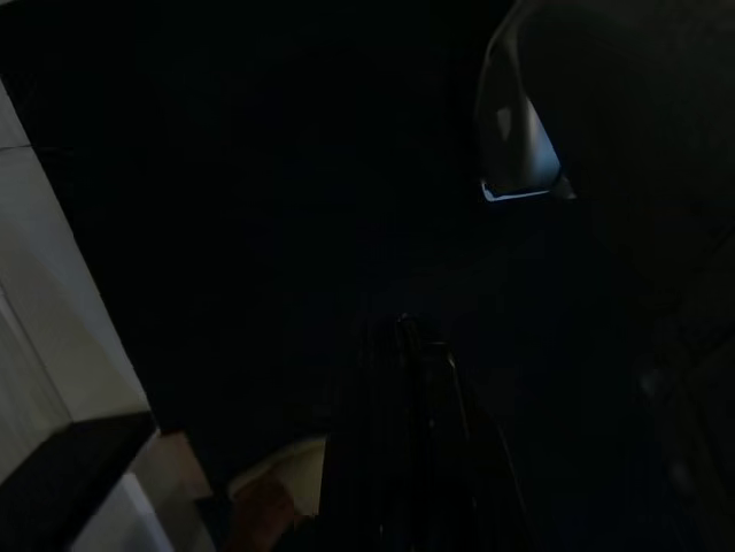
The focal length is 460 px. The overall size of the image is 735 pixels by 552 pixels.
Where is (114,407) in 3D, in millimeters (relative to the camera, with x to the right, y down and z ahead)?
(-378, 195, 681)

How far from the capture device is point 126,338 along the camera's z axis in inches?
25.29

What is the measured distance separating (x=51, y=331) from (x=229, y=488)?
349mm

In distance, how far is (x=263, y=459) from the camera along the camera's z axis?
0.70 m

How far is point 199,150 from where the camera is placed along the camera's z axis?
538 millimetres

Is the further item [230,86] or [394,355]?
[230,86]

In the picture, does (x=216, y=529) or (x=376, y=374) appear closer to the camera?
(x=376, y=374)

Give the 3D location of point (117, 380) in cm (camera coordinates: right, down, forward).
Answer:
(-36.3, 15.0, 66.2)

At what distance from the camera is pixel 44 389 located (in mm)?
642

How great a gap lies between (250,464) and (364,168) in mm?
489

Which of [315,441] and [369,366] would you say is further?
[315,441]

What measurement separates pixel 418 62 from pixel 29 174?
48.2 centimetres

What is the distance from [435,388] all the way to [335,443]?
0.060ft

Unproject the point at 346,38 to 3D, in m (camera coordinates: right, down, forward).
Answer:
(-0.023, -0.254, 0.489)

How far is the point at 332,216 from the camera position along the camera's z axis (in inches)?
21.94

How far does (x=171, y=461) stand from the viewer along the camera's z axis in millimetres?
701

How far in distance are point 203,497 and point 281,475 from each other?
17.9 centimetres

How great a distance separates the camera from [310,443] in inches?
26.25

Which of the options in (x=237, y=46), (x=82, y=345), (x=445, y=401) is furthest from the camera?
(x=82, y=345)

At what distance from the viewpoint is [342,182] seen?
1.777ft

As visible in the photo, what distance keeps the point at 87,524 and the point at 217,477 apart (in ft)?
0.71

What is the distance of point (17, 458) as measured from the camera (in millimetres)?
624

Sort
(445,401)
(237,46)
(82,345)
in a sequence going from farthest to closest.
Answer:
(82,345) → (237,46) → (445,401)
